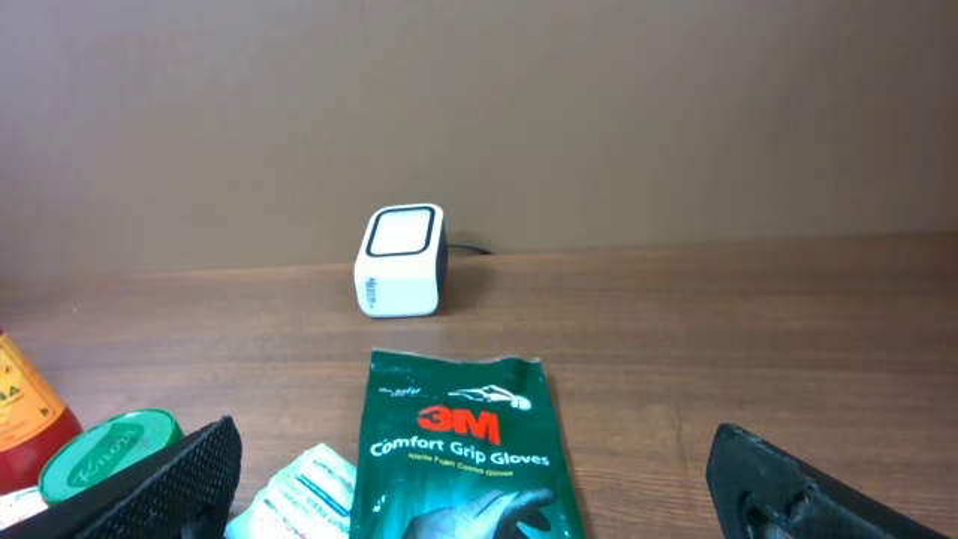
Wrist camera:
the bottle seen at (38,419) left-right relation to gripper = left
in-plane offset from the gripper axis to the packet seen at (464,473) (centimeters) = left 0.7, down 15.4
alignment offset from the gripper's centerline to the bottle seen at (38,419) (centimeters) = left 31.2, down 17.0
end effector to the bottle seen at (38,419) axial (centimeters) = 19.2
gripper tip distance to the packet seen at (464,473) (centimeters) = 20.4
